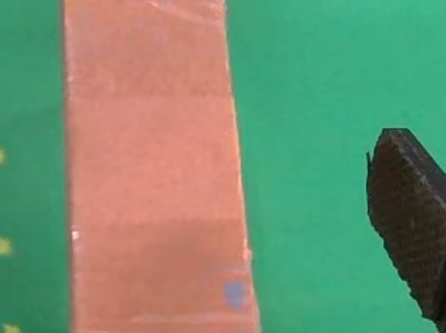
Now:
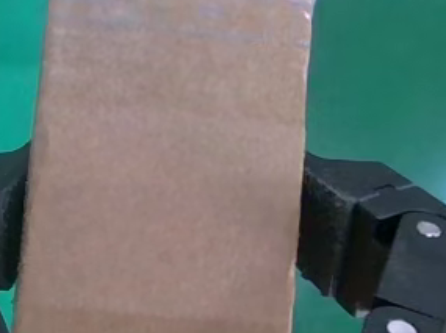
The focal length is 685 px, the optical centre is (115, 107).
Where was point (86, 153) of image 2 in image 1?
moved
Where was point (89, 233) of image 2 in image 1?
moved
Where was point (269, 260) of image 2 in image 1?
moved
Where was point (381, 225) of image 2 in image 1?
on the gripper
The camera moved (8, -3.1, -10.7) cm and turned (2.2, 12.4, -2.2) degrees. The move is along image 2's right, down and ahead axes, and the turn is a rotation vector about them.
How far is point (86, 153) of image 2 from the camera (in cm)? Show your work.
In image 1: it moved, so can't triangulate
Depth by eye ≈ 12.6 cm
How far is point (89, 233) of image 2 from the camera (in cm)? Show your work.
In image 1: it moved, so can't triangulate
Depth by eye ≈ 12.5 cm
